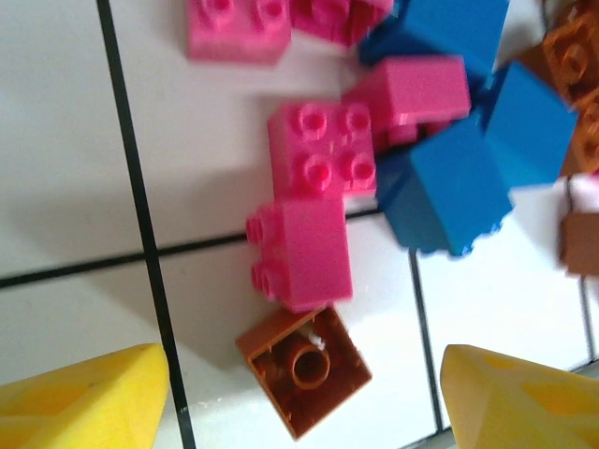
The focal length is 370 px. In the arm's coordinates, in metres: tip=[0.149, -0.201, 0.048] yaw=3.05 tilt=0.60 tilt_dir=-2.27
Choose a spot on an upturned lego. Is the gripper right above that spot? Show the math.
Upturned lego: at (302, 369)
Where the gripper would land: (274, 336)
Gap right in the picture ~ 0.011 m
Gap up in the picture ~ -0.013 m
Picture right, in the arm's axes = (cos(yaw), sin(yaw)) = (cos(3.05), sin(3.05)) = (-0.996, 0.091)
Picture up, in the arm's axes = (-sin(yaw), cos(yaw)) = (-0.091, -0.996)
Move = gap right * picture right + gap up * picture up = 0.011 * (-0.996, 0.091) + (-0.013) * (-0.091, -0.996) = (-0.010, 0.014) m
Target = tip + move = (0.149, -0.201) + (-0.010, 0.014) = (0.139, -0.187) m
Distance to move = sqrt((-0.010)**2 + 0.014**2) = 0.017 m
Lined up (within 0.02 m)? 0.017 < 0.02, so yes
